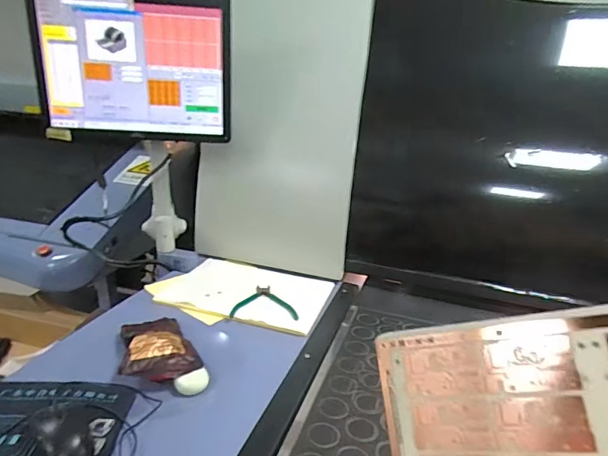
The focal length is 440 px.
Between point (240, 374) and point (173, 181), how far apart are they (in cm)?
53.4

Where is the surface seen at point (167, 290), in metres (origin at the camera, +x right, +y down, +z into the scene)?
(-0.275, 0.127, 0.874)

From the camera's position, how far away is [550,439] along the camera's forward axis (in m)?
0.175

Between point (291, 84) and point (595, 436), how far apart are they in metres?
0.874

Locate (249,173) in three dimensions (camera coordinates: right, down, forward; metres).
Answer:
(-0.126, -0.121, 1.009)

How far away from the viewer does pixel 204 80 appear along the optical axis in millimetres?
885

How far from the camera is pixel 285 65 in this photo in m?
0.923

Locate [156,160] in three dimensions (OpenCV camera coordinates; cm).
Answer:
(-32.9, -14.9, 98.5)

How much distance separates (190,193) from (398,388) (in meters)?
0.915

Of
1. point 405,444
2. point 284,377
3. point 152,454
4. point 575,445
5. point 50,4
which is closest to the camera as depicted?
point 575,445

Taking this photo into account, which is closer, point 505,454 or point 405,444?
point 505,454

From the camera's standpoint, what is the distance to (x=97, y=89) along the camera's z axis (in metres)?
0.874

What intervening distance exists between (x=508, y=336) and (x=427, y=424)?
5.6cm

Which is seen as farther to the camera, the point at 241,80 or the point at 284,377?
the point at 241,80

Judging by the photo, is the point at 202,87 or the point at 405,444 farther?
the point at 202,87

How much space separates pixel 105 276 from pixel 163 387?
1.209 meters

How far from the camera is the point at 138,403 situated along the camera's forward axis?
0.578 metres

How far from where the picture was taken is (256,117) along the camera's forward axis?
96.8cm

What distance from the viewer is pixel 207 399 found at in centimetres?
60.4

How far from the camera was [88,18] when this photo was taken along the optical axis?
843 millimetres

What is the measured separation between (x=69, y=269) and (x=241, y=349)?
1008 mm

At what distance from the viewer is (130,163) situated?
1803 mm

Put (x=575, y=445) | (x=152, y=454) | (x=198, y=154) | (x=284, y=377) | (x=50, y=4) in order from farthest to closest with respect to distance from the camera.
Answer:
(x=198, y=154), (x=50, y=4), (x=284, y=377), (x=152, y=454), (x=575, y=445)
